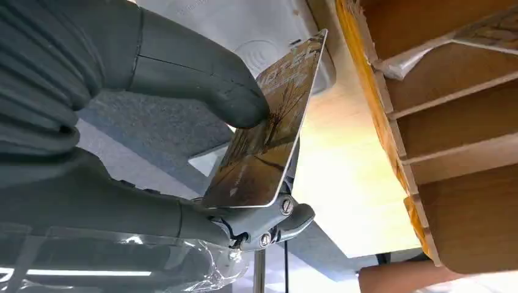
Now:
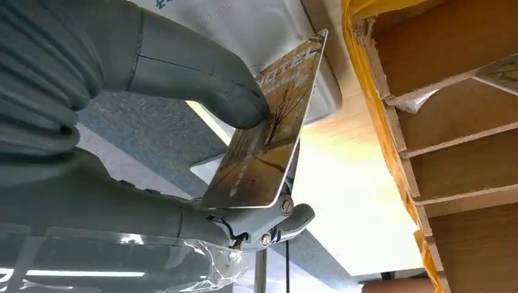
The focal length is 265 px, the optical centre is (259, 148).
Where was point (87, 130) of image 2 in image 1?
[84, 124]
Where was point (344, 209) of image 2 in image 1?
[341, 188]
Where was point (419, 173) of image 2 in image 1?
[406, 136]
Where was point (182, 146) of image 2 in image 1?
[180, 138]
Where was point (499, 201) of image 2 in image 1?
[482, 167]
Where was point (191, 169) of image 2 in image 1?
[189, 161]
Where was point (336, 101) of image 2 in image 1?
[331, 76]
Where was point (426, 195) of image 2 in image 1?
[412, 154]
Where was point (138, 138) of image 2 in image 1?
[136, 131]
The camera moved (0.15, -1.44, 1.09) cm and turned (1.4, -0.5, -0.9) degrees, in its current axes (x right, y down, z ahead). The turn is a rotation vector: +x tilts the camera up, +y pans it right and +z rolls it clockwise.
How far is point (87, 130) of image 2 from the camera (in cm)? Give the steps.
Same point in image 1: (84, 124)
Lens distortion: small
Without the rotation = (84, 124) rotated by (-1.4, 0.5, 0.9) degrees = (88, 128)
Shift in y = 128 − 130 = -2 px, too small to triangulate
Depth by eye ≈ 135.4 cm
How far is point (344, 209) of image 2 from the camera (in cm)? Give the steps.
Same point in image 1: (341, 188)
Lens distortion: small
Without the rotation = (341, 188) rotated by (-1.4, 0.5, 0.9) degrees = (343, 196)
Shift in y = 196 − 209 = -13 px
Pixels from centre = 196 − 148 = 48 px
Depth = (focal length × move down − pixels from centre × move ahead) / shift = (265 × (-1.44) − 48 × 1.09) / (-13) = (-381.6 − 52.32) / (-13) = -433.92 / (-13) = 33.4 cm
